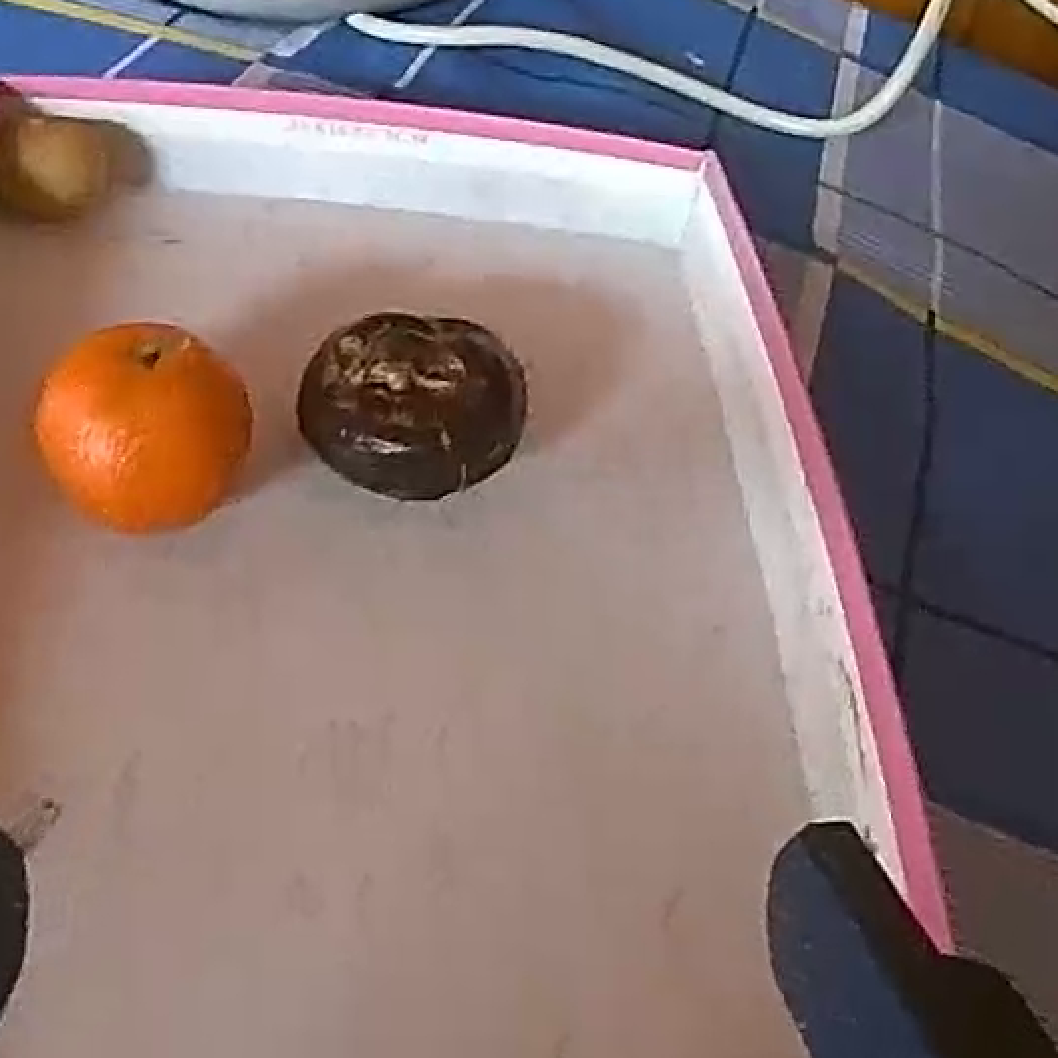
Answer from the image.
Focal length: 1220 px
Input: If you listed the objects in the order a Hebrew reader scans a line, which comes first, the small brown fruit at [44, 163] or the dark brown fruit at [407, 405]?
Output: the dark brown fruit
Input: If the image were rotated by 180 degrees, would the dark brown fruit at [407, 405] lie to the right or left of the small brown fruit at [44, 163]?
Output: left
